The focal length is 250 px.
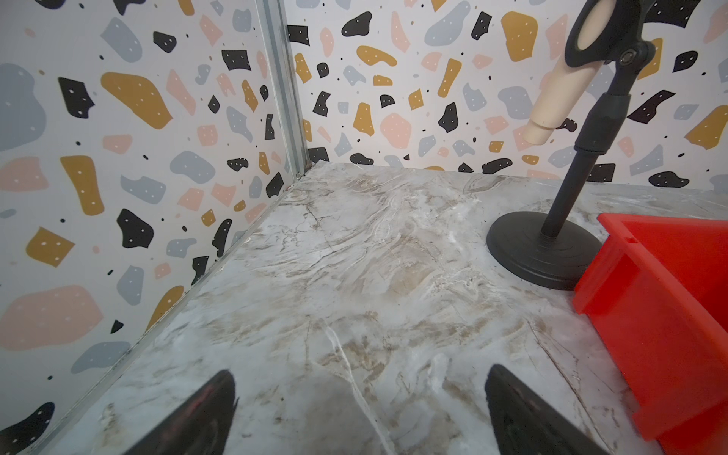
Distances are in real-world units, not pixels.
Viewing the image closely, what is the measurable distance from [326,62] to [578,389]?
1.657 feet

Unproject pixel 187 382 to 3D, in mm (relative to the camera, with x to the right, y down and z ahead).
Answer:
(-137, 107, 204)

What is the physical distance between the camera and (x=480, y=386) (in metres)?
0.190

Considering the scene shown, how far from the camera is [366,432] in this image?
0.566ft

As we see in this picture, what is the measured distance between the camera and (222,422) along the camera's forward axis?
85mm

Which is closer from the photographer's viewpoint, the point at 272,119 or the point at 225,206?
the point at 225,206

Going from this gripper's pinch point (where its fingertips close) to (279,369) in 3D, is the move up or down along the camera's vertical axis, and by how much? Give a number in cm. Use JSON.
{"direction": "down", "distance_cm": 4.7}

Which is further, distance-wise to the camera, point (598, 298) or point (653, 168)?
point (653, 168)

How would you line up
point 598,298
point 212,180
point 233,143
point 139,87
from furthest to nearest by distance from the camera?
point 233,143, point 212,180, point 139,87, point 598,298

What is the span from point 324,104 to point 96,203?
361mm

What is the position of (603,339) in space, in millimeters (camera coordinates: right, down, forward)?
(200, 76, 208)

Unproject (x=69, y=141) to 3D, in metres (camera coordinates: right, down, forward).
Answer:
(-0.248, -0.079, 0.218)

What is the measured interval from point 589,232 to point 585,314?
14.0 centimetres

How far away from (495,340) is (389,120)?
0.379m

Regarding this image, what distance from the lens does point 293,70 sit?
0.452 meters

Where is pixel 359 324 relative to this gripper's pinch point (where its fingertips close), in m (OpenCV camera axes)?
(0.001, 0.022, 0.140)

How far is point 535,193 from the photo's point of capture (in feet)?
1.277

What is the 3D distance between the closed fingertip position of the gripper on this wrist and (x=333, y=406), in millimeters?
112

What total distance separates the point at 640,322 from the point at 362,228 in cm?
26.3

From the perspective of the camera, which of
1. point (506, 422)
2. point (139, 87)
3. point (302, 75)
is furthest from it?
point (302, 75)

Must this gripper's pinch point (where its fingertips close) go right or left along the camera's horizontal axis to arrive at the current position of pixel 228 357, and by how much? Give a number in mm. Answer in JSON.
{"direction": "left", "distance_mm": 110}

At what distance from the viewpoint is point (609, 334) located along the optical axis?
20.1 centimetres

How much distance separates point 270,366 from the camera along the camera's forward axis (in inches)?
8.27

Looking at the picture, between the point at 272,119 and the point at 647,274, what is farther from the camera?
the point at 272,119

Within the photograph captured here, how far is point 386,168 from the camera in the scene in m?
0.484

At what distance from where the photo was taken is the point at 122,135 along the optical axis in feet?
0.833

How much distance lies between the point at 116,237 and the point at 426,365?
32.0 cm
